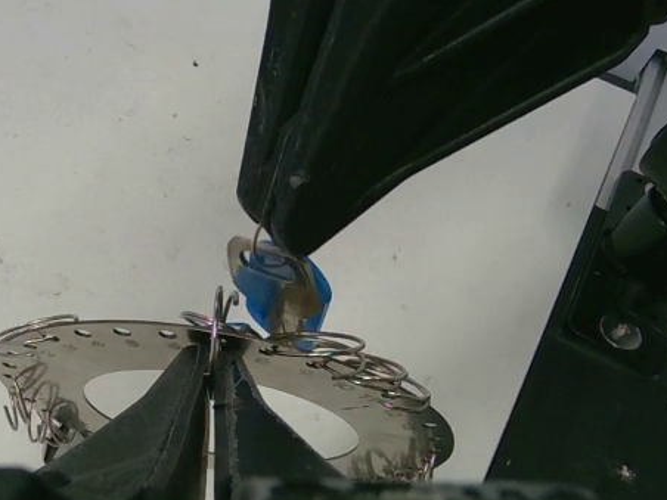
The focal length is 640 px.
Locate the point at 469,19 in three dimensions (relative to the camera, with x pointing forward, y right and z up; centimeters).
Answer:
(11.4, 2.2, 3.9)

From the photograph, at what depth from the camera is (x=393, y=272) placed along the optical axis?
1.599 ft

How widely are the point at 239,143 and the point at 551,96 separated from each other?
423 millimetres

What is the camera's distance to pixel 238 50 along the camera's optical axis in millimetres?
609

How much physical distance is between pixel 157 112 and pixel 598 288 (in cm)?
37.7

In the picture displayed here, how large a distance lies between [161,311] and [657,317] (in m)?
0.36

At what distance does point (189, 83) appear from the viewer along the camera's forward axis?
56.7cm

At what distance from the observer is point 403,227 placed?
1.694 ft

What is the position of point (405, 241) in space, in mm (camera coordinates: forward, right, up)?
(508, 53, 6)

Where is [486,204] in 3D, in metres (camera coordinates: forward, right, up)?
(0.553, 0.122, 0.037)

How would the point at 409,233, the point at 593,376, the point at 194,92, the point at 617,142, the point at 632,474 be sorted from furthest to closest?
the point at 617,142
the point at 194,92
the point at 409,233
the point at 593,376
the point at 632,474

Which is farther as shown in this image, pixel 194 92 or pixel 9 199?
pixel 194 92

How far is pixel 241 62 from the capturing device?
0.60 metres

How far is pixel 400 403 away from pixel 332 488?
0.456ft

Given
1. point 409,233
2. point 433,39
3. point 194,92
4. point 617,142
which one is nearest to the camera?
point 433,39

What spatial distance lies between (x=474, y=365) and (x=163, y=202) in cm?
25.4

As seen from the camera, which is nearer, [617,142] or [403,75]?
[403,75]

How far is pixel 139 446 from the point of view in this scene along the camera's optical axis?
0.271 ft

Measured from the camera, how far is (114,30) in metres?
0.59

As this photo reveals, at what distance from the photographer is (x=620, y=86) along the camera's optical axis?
0.72 m

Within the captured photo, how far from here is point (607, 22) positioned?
126 millimetres

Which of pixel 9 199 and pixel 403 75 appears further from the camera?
pixel 9 199

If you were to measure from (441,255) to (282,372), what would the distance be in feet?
1.21
